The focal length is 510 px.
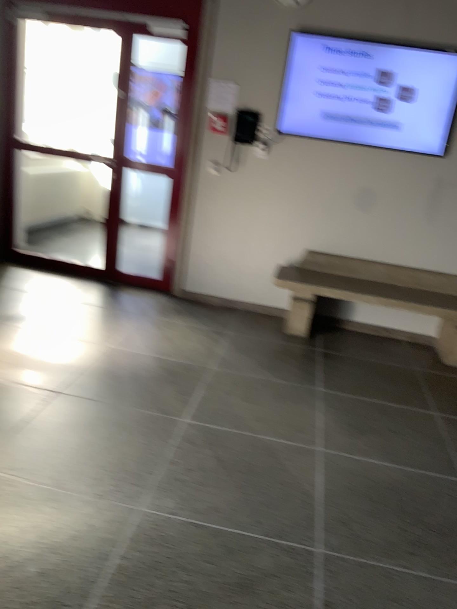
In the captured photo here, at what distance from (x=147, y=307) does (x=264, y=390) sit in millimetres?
1487

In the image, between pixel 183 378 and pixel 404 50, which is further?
pixel 404 50

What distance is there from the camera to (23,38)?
14.0ft

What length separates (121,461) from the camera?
7.27 ft

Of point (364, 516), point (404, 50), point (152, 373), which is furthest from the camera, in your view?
point (404, 50)

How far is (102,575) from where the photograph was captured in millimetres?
1660

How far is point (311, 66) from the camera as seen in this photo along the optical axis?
12.5ft

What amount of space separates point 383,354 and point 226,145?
6.80 feet

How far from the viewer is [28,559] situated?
1.68 metres

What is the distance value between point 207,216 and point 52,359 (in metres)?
1.91

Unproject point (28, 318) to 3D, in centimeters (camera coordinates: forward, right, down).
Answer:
(355, -140, 11)

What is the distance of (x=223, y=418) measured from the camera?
105 inches

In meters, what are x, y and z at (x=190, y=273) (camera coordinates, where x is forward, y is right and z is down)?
(4.50, -0.34, -0.26)

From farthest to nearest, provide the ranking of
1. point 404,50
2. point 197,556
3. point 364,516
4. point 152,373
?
point 404,50, point 152,373, point 364,516, point 197,556

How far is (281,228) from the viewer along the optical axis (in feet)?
14.0

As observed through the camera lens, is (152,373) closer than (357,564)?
No

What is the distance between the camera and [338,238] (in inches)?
166

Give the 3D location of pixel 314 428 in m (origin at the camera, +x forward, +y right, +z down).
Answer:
(2.71, 0.45, 0.67)

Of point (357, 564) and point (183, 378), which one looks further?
point (183, 378)

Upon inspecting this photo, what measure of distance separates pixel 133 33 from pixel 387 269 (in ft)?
9.06

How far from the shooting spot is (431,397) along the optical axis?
3.29m

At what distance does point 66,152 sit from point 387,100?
272cm

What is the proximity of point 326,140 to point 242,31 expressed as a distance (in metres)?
1.04
